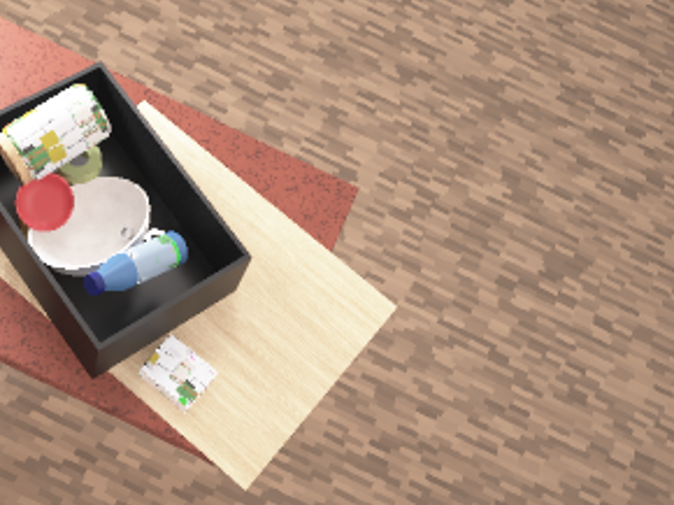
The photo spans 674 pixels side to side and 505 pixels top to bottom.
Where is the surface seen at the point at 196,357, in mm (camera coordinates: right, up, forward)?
(-200, -149, 1397)

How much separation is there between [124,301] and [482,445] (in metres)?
1.268

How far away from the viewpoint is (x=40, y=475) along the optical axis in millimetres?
2087

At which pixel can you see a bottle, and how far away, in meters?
[138, 264], 1.303 meters

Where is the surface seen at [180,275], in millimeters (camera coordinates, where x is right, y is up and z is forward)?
(-235, -34, 1471)

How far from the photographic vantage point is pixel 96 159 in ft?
4.708

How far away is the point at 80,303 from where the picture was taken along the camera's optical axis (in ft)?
4.608

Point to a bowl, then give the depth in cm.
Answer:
[45,203], 140.3 cm

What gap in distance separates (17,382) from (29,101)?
0.965m

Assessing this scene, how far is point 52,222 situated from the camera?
1.400 metres

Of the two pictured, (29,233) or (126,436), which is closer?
(29,233)

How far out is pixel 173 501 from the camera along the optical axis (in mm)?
2151

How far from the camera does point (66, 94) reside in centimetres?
135.6

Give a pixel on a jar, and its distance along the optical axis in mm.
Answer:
[52, 133], 1329 mm

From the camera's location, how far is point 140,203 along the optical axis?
1422 mm

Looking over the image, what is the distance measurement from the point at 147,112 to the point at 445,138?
136.8cm

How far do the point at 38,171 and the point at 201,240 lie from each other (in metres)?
0.269

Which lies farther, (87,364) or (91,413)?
(91,413)

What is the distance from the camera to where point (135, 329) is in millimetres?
1295
